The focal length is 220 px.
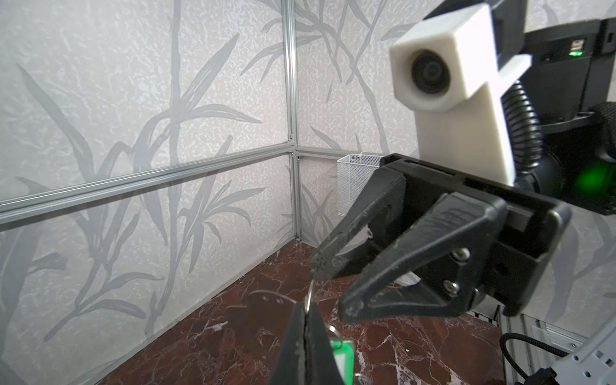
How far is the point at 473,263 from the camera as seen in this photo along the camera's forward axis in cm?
10.9

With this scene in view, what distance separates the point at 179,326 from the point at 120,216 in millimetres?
315

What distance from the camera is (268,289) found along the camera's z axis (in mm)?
698

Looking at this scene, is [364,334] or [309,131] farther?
[309,131]

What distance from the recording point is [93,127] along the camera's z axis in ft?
1.424

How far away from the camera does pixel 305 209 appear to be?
0.975 meters

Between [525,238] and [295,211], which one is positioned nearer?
[525,238]

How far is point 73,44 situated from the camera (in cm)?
39.5

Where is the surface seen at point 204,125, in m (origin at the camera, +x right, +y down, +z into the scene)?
(-0.288, -0.175, 0.610)

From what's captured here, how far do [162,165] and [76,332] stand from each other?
379 millimetres

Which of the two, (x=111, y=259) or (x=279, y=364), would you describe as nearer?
(x=279, y=364)

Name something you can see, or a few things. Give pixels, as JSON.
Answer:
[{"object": "green tag", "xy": [343, 356]}]

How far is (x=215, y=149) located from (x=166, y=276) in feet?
1.178

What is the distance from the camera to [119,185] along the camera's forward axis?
462 millimetres

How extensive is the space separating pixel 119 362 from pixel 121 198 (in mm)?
367

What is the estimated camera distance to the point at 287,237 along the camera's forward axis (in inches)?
38.42

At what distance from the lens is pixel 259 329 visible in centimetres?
57.2

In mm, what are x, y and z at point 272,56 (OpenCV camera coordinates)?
(-119, -441, 752)
